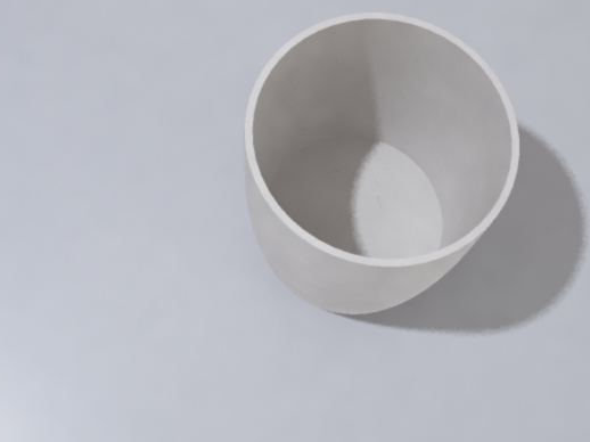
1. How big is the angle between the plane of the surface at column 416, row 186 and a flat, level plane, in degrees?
0 deg
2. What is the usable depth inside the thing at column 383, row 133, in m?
0.105 metres
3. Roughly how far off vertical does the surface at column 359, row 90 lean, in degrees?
5 deg
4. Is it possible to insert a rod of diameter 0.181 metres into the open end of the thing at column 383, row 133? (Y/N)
N
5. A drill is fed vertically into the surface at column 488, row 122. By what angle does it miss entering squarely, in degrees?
89 deg
